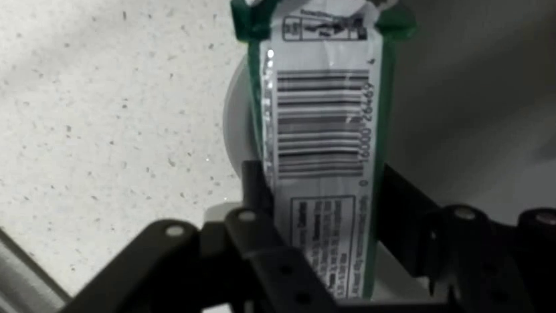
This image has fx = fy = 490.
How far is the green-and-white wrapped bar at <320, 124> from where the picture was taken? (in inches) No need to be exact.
6in.
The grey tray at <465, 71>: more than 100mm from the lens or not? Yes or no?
Yes.
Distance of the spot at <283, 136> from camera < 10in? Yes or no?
Yes.
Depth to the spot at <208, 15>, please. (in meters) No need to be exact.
0.20m.
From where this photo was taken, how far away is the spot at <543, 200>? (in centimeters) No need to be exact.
26cm.
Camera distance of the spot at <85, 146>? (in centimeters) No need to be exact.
23cm.
